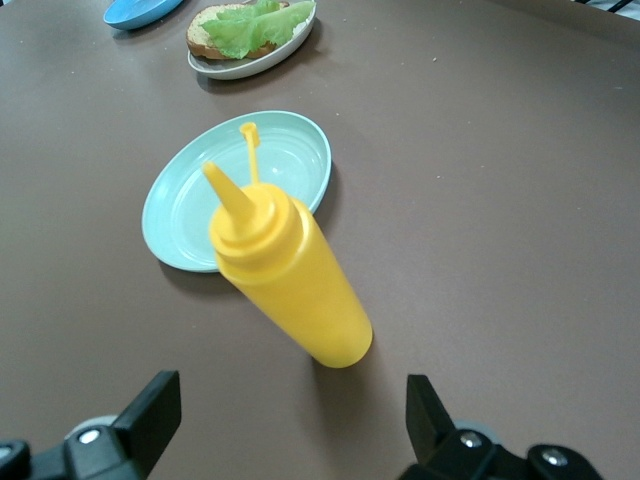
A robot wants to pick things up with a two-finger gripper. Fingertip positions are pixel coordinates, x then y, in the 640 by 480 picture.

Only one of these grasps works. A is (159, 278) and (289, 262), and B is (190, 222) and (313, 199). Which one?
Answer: B

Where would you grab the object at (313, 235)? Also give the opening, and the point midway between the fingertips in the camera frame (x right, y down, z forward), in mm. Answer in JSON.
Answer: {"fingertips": [[235, 292], [280, 153]], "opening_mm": 71, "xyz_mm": [-26, -11, 160]}

